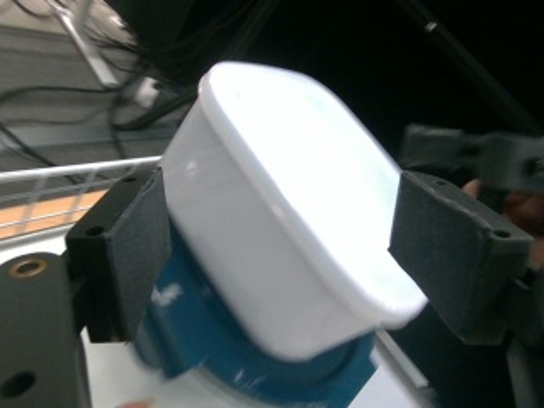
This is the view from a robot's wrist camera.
At what distance from the camera does the point at 371,46 appear? Give it in inches. -> 50
How much farther off is the point at 424,136 than the point at 538,352? Give it in inches. -> 6
Identify whichever of the point at 162,194 and the point at 43,33 lies farther from the camera. -> point at 43,33
What depth would a depth sensor at the camera report for the point at 177,230? Give it in inches. -> 7
how about the point at 364,97, is it farther than 80 inches from the camera
Yes or no? -> No.
Kindly provide the distance between the point at 162,194 and the point at 371,46. Give it in inches. -> 53
